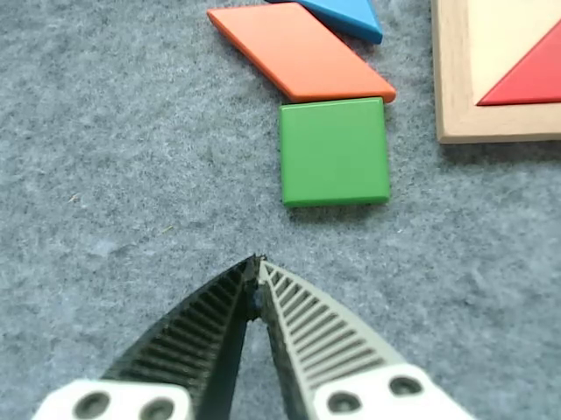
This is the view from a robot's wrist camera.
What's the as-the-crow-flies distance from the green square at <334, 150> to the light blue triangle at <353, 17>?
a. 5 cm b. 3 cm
a.
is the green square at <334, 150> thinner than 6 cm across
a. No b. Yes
b.
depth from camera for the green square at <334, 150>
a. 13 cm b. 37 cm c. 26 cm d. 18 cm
a.
